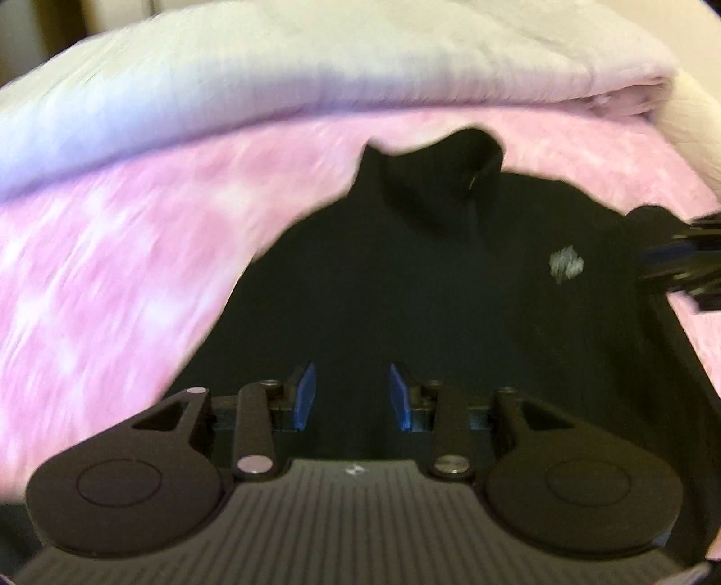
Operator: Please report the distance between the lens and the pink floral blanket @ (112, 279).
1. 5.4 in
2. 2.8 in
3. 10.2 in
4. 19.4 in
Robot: 3.
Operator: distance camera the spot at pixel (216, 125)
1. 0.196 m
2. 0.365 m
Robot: 2.
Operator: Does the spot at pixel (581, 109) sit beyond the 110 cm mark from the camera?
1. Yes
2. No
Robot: 2.
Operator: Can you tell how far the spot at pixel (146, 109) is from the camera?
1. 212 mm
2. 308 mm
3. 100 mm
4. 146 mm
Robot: 2.
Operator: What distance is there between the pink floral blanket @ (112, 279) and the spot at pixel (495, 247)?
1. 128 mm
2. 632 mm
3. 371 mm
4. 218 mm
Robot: 3.
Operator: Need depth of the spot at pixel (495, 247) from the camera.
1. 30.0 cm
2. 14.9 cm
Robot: 1.
